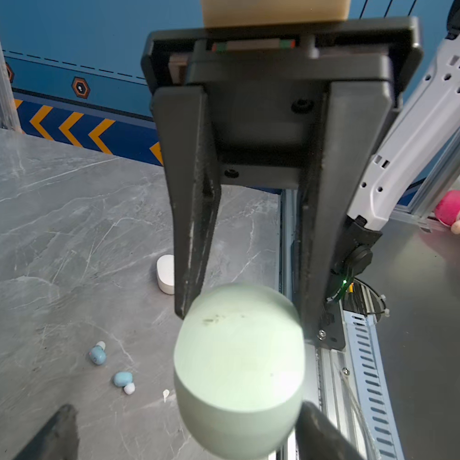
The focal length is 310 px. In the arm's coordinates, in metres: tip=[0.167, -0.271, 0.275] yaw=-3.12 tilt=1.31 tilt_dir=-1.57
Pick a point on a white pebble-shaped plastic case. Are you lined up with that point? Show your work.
White pebble-shaped plastic case: pixel (239, 350)
Spot straight below the gripper: (184, 422)
Error right in the picture: about 0.014 m
Error up in the picture: about 0.012 m
Picture right, in the arm's axes = (cos(yaw), sin(yaw)) = (cos(-3.12), sin(-3.12)) = (-1.000, -0.022)
Picture up, in the arm's axes = (-sin(yaw), cos(yaw)) = (0.022, -1.000)
Move = error right * picture right + error up * picture up = 0.014 * (-1.000, -0.022) + 0.012 * (0.022, -1.000) = (-0.014, -0.012) m
Target = tip + move = (0.167, -0.271) + (-0.014, -0.012) = (0.153, -0.283) m
Length of the move = sqrt((-0.014)^2 + (-0.012)^2) = 0.018 m
Lined up (within 0.02 m)? 0.018 < 0.02, so yes
